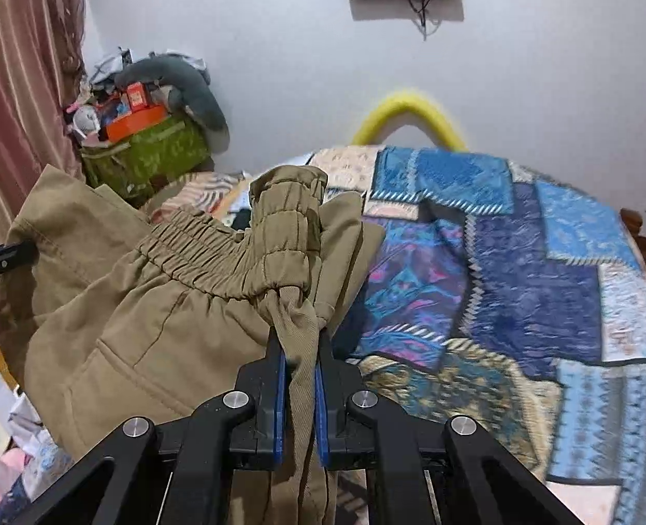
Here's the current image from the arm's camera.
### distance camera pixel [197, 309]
Around 5.5 in.

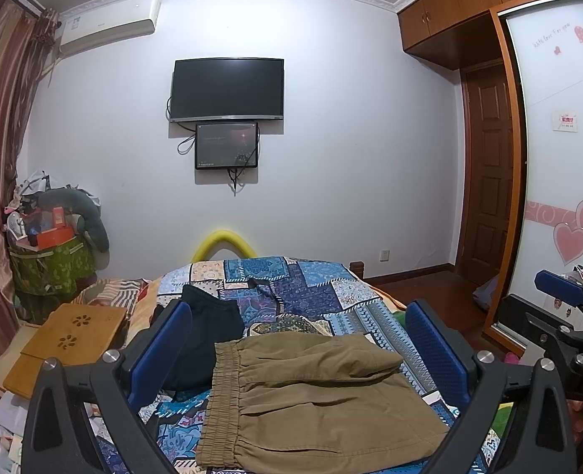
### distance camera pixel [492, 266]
Around 67.7 in.

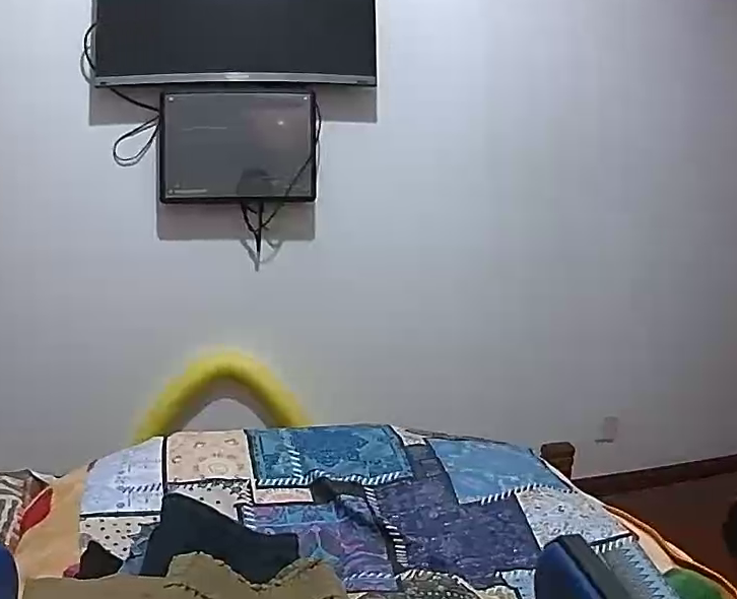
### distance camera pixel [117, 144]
Around 60.2 in.

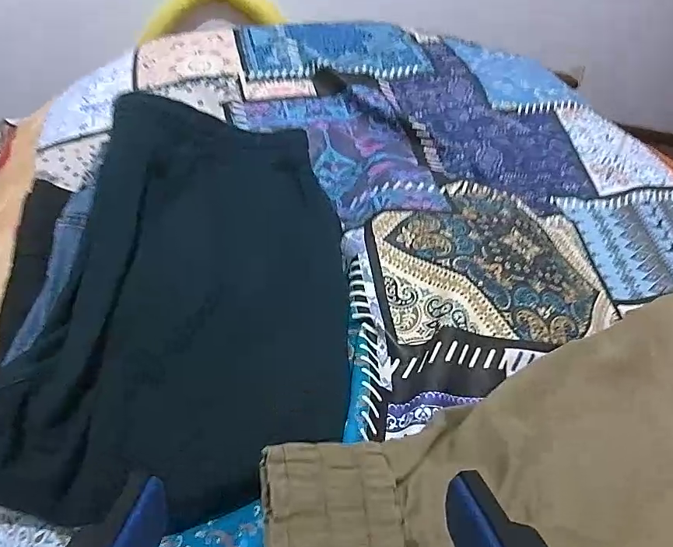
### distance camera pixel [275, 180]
Around 15.2 in.

